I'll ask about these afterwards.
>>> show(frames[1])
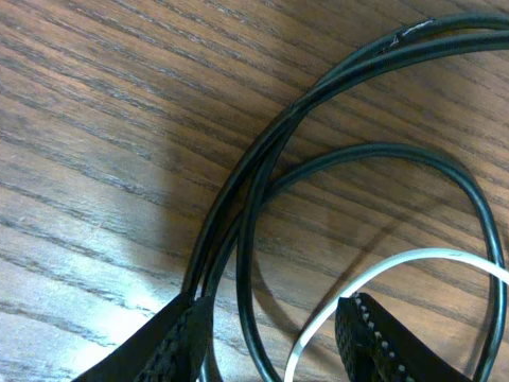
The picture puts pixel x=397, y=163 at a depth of 112 millimeters.
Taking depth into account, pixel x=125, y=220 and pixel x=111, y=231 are 6 millimeters apart.
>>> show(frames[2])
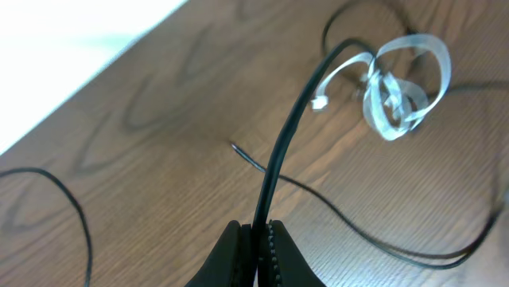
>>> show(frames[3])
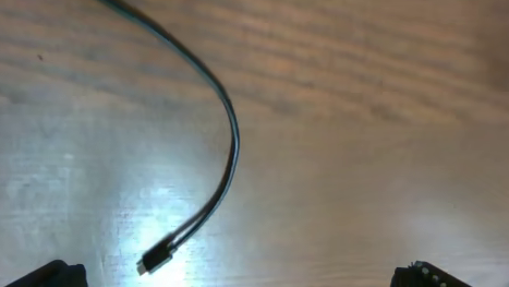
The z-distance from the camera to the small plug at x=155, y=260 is 256 millimeters.
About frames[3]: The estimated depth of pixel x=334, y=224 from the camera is 306 millimeters.
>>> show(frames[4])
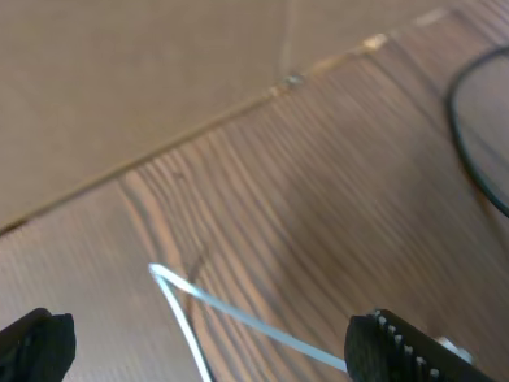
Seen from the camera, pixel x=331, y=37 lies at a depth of 279 millimeters.
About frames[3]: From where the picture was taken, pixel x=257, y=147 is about 254 millimeters away.
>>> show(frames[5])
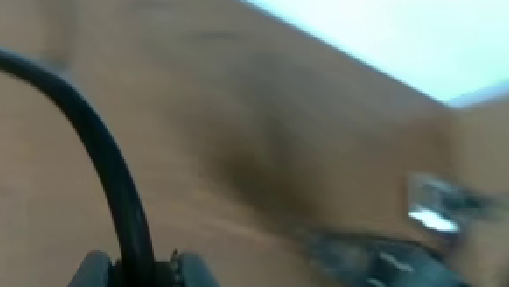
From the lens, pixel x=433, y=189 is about 531 millimeters away.
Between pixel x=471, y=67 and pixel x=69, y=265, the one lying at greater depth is pixel x=471, y=67.
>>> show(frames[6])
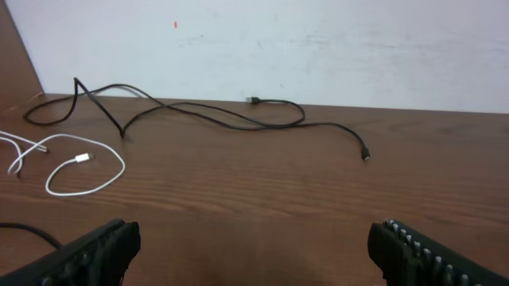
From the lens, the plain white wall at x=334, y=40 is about 538 millimeters away.
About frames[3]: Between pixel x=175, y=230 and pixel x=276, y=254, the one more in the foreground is pixel x=175, y=230.
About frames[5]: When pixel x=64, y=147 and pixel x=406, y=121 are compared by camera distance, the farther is pixel x=406, y=121.
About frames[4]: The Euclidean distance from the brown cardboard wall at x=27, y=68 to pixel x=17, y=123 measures 35 millimeters.
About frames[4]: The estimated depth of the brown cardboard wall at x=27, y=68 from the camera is 171 millimeters.
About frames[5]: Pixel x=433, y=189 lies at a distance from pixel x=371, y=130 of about 472 millimeters.
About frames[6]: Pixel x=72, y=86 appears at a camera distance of 624 millimeters.
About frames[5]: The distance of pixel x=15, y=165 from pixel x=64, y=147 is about 57 millimeters.
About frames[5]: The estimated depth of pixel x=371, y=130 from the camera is 997 millimeters.
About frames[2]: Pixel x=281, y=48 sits 384 millimeters from the camera.
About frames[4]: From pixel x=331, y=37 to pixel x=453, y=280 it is 165 millimeters.
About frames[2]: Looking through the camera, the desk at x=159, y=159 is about 355 millimeters away.
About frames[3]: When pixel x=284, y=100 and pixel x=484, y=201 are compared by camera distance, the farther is pixel x=484, y=201.
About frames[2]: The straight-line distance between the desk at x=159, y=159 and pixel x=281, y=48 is 238 millimeters.
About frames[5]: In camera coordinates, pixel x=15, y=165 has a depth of 502 millimeters.
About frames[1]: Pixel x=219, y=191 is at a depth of 107 millimeters.
